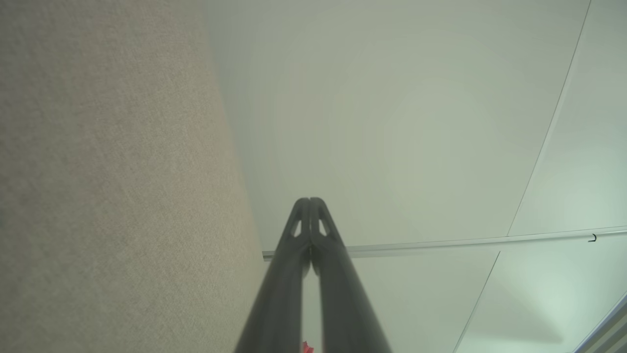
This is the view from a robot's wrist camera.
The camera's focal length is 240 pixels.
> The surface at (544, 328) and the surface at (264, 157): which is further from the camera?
surface at (544, 328)
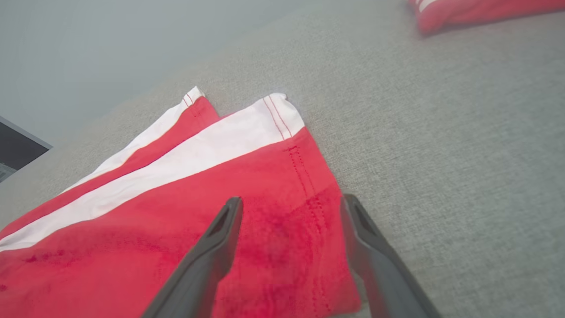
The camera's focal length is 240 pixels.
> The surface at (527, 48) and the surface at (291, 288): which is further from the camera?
surface at (527, 48)
